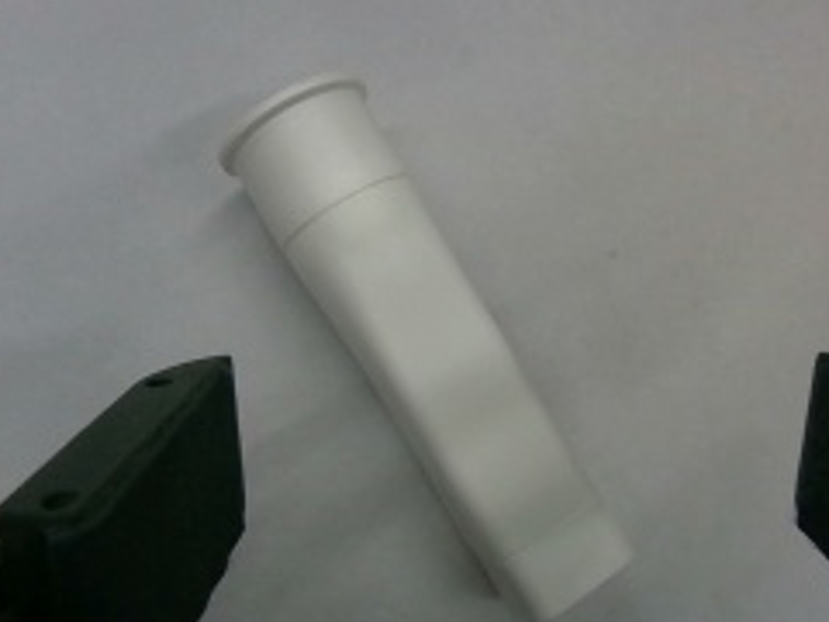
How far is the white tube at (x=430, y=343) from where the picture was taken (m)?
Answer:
Approx. 0.112 meters.
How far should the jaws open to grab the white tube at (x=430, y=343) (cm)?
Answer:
Approx. 2.1 centimeters.
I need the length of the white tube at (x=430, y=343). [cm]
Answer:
Approx. 8.7 centimeters.
